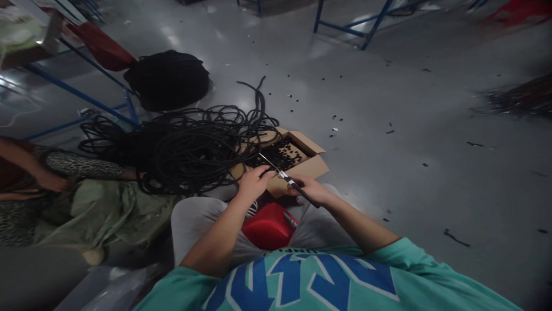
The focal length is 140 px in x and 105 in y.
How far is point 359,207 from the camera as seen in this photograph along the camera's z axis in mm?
905

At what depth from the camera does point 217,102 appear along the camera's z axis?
139.4cm

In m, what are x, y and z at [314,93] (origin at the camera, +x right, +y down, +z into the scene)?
(0.363, -0.780, 1.383)

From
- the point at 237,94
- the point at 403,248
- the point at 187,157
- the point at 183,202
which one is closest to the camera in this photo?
the point at 403,248

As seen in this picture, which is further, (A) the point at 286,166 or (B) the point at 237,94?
(B) the point at 237,94

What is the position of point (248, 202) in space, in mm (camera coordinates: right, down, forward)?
(-55, 122, 272)

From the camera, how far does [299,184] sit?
32.0cm

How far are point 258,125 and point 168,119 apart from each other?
35.81 inches

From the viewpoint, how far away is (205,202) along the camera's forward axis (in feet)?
1.412

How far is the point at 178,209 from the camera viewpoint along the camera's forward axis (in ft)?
1.246

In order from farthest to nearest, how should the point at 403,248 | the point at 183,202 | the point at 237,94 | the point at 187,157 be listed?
the point at 237,94
the point at 187,157
the point at 183,202
the point at 403,248

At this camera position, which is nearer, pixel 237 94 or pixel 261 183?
pixel 261 183

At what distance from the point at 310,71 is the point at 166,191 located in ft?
6.392

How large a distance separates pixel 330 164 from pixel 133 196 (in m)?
1.333

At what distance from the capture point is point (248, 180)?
0.283 metres

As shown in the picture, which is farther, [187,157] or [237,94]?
[237,94]

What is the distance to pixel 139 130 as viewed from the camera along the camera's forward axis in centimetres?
94.8

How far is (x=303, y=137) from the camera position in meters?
1.072

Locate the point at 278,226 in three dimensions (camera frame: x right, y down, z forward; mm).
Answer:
(6, 297, 436)

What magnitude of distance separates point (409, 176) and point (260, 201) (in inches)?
40.82

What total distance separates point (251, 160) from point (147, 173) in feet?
2.663

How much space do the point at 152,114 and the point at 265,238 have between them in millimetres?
1842

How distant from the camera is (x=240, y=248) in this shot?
33.0 centimetres
